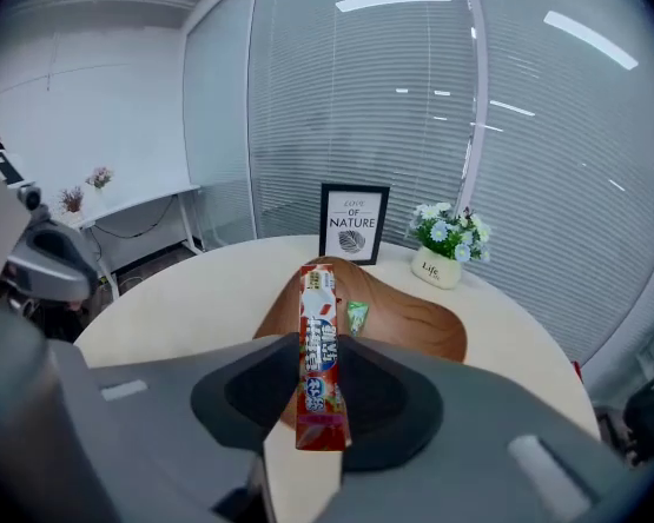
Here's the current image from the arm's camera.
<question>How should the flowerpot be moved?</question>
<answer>Grip it gently around the pot and keep it upright so the flowers aren't crushed.</answer>
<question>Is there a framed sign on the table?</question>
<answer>Yes, a black-framed sign stands on the table.</answer>
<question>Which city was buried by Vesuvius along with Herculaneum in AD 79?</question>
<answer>Pompeii was buried along with Herculaneum in that eruption.</answer>
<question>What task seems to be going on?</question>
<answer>The gripper seems to be picking up a snack packet from the wooden tray or placing it there.</answer>
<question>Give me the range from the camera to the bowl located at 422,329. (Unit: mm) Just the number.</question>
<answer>226</answer>
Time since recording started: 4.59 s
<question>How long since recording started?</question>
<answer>4.59 s</answer>
